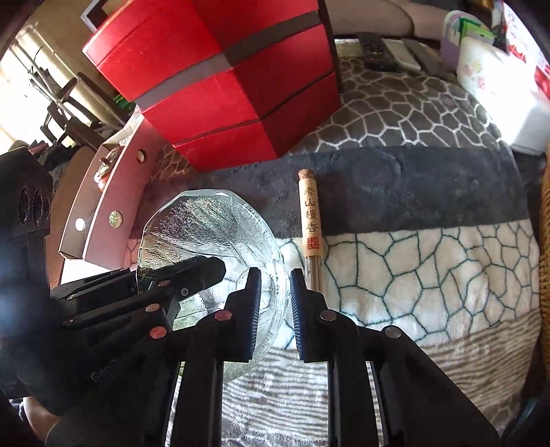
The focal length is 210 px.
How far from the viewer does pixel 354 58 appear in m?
0.271

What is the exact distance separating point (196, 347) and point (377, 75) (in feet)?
1.180

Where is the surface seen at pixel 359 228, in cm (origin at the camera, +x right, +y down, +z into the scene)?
(7.1, 0.6, 16.6)

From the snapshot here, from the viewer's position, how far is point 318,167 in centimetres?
20.2

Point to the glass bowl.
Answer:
(206, 226)

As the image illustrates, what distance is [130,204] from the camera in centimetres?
26.4

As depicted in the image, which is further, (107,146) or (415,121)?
(107,146)

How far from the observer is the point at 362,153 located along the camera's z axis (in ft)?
0.634

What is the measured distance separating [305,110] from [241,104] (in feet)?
0.245

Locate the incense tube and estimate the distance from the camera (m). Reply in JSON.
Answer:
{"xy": [312, 220], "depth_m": 0.168}

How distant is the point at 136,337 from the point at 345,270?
0.477 feet

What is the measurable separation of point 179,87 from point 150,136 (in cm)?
20.5

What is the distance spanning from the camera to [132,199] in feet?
0.880

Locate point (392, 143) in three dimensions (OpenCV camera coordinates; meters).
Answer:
(0.124, -0.081, 0.186)

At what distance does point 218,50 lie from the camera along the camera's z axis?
0.361 feet

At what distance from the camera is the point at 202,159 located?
0.230 m

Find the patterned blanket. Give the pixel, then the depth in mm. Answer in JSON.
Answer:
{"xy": [429, 275], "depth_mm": 130}

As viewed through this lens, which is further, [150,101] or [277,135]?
[277,135]

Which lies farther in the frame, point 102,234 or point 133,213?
point 133,213

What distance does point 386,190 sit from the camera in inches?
6.69
